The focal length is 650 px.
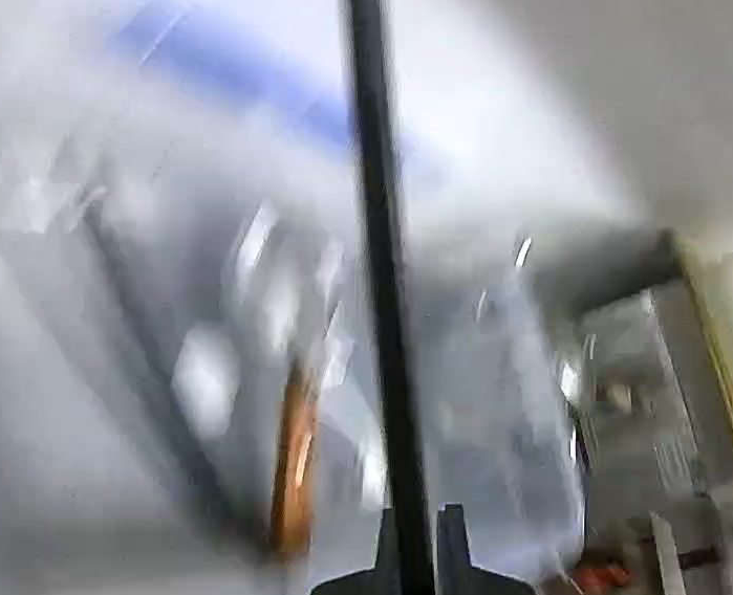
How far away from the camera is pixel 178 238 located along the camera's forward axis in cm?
41.6

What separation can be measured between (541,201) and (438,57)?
0.209 m

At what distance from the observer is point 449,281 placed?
595 mm

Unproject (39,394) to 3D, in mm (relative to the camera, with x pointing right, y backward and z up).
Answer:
(-170, -301, -45)

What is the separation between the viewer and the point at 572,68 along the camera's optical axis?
0.409 metres

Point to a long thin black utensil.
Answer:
[379,200]

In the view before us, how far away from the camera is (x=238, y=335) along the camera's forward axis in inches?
16.77

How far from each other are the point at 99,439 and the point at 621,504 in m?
0.549

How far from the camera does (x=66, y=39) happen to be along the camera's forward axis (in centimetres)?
29.6

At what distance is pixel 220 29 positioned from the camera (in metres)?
0.324

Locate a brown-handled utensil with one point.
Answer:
(294, 472)

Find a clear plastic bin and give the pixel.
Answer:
(254, 325)

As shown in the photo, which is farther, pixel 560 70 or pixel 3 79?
pixel 560 70

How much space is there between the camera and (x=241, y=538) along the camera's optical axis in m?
0.359

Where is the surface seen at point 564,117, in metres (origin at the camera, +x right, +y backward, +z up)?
(0.144, -0.453, 0.137)

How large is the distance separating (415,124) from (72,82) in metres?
0.228

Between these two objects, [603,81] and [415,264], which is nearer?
[603,81]

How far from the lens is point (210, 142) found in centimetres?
39.9

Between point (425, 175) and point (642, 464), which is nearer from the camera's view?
point (425, 175)

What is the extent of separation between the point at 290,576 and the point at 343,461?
104 millimetres
